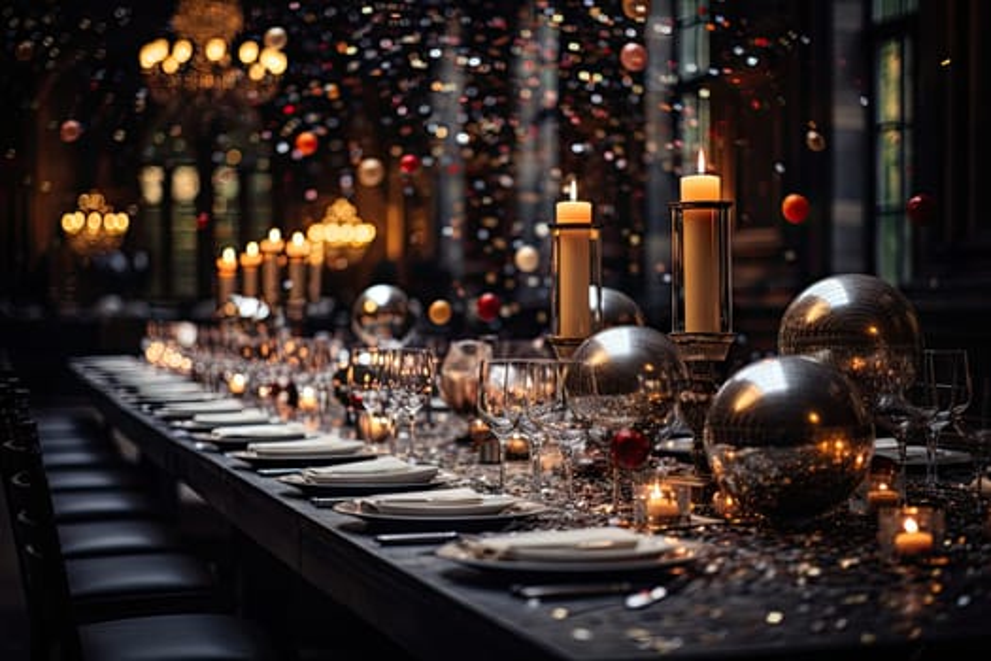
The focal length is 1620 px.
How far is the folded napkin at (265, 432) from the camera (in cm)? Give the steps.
Endpoints: (210, 433), (307, 430)
Actual size ≈ 22.2 cm
Size in pixels = √((307 - 210)² + (433 - 430)²) = 97 px
Distance from the camera = focal length × actual size / size in pixels = 1620 × 22.2 / 97 = 370.8 cm
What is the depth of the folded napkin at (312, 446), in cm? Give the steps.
Endpoints: (247, 448), (364, 444)
Actual size ≈ 23.3 cm
Size in pixels = √((364 - 247)² + (448 - 444)²) = 117 px
Distance from the camera = focal length × actual size / size in pixels = 1620 × 23.3 / 117 = 322.6 cm
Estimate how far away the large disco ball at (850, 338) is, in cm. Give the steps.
Endpoints: (789, 303), (917, 375)
Actual size ≈ 24.3 cm
Size in pixels = √((917 - 789)² + (375 - 303)²) = 147 px
Distance from the camera = focal length × actual size / size in pixels = 1620 × 24.3 / 147 = 267.8 cm
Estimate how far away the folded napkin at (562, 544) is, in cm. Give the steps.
Endpoints: (461, 547), (661, 543)
Actual size ≈ 22.2 cm
Size in pixels = √((661 - 461)² + (547 - 543)²) = 200 px
Distance from the camera = focal length × actual size / size in pixels = 1620 × 22.2 / 200 = 179.8 cm
